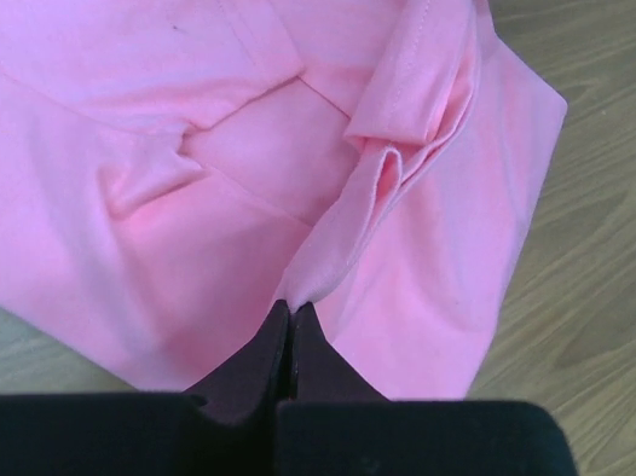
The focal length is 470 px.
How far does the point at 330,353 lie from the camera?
0.325ft

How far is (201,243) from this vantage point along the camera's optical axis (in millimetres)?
210

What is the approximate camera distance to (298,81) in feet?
0.765

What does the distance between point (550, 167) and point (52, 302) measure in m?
0.272

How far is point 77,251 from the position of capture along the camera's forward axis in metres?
0.191

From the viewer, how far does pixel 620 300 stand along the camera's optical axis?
0.962ft

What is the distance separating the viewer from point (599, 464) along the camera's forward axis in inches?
10.89

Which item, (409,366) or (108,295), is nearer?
(108,295)

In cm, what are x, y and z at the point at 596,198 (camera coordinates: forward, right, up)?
(29.4, 17.3, 2.4)

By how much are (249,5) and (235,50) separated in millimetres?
24

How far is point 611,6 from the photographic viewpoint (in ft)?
1.025

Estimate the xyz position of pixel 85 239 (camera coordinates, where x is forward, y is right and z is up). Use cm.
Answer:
(19.3, -9.6, -0.1)

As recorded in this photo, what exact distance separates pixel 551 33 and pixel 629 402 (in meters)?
0.233

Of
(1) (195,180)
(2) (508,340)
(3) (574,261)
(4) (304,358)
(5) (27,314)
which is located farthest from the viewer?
(3) (574,261)

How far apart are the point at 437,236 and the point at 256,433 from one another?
0.202 metres

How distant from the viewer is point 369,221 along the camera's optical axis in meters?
0.147

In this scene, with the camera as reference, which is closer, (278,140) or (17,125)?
(17,125)

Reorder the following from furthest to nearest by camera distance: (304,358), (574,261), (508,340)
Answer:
(574,261) > (508,340) > (304,358)

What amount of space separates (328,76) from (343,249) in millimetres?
125

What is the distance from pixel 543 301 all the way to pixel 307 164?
0.159m

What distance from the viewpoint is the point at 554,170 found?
11.17 inches

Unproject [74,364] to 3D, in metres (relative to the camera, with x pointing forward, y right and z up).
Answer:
(0.189, -0.099, -0.051)

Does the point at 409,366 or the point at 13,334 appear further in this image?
the point at 409,366
